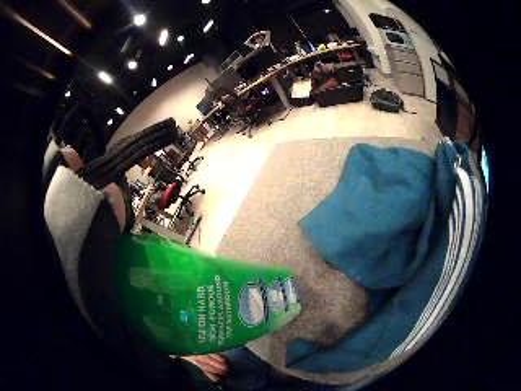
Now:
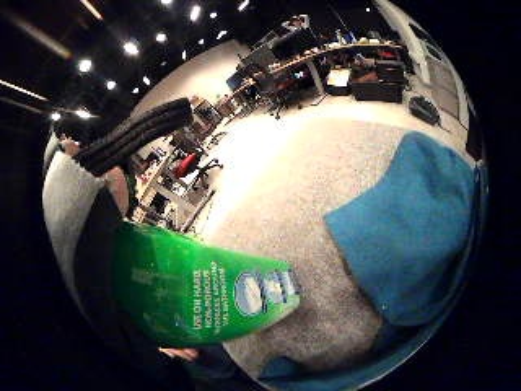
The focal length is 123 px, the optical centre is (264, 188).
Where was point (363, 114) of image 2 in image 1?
[327, 121]
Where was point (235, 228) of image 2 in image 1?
[229, 248]
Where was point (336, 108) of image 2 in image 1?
[301, 119]
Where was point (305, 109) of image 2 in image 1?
[274, 125]
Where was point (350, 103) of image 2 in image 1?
[315, 111]
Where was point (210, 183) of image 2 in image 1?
[195, 210]
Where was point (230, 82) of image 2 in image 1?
[200, 107]
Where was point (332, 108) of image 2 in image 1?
[298, 119]
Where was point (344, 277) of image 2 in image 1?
[322, 266]
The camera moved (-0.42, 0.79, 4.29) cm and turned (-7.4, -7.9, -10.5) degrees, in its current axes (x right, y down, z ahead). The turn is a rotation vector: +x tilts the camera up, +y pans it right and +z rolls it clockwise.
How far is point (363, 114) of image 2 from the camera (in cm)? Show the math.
Same point in image 1: (327, 121)
Lens distortion: too large to triangulate
Depth by eye ≈ 88.7 cm
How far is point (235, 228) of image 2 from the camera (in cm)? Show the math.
Same point in image 1: (229, 248)
Lens distortion: too large to triangulate
Depth by eye ≈ 21.1 cm
